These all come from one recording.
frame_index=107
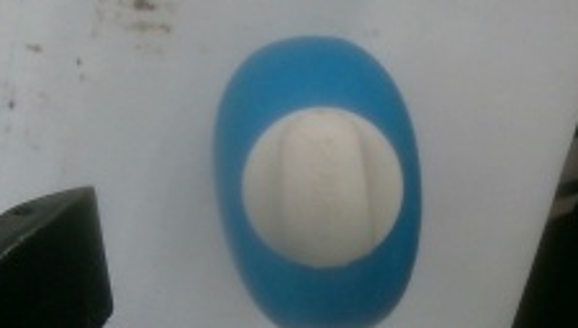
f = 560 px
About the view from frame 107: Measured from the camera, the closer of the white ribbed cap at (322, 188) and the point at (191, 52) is the white ribbed cap at (322, 188).
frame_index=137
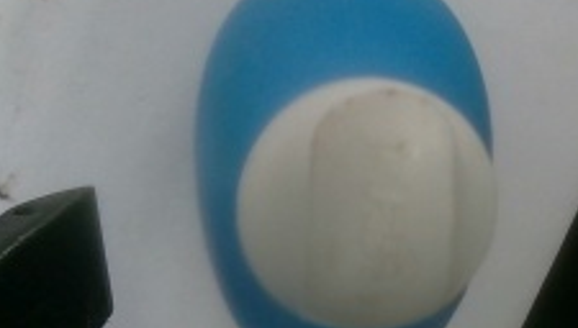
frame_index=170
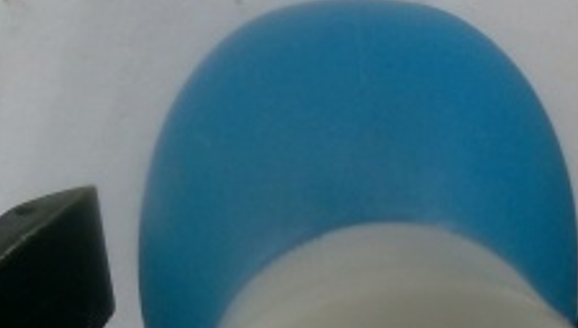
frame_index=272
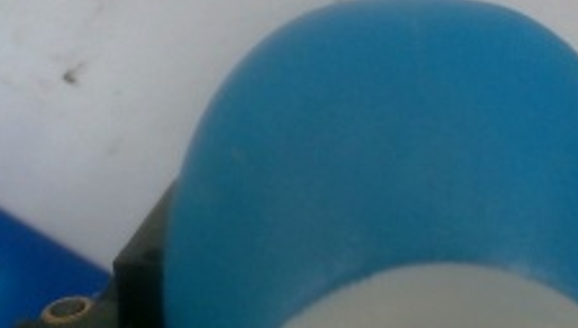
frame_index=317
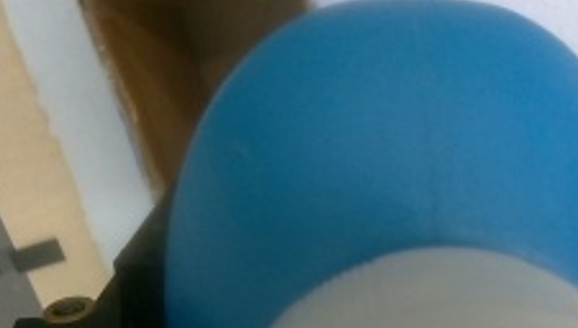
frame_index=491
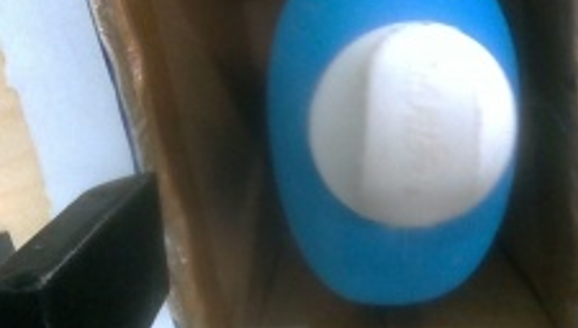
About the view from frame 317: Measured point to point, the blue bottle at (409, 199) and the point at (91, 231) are 43 centimeters apart.
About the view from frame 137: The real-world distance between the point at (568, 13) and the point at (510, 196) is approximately 9 centimeters.
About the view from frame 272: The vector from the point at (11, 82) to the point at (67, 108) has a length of 3 centimeters.
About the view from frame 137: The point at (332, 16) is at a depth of 24 centimeters.
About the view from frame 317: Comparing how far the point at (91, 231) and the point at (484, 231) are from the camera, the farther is the point at (91, 231).
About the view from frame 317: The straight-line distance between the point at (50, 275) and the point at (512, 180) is 48 centimeters.
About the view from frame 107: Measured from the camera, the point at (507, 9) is 29 centimeters away.
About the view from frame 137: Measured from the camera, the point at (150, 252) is 26 centimeters away.
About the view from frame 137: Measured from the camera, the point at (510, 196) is 26 centimeters away.
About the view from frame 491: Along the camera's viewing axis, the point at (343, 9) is 11 centimeters out.
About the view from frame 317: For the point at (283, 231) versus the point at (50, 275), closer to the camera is the point at (283, 231).
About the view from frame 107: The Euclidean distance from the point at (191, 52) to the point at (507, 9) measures 17 centimeters.
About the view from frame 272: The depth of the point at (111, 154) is 30 centimeters.
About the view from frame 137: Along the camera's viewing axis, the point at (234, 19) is 24 centimeters out.
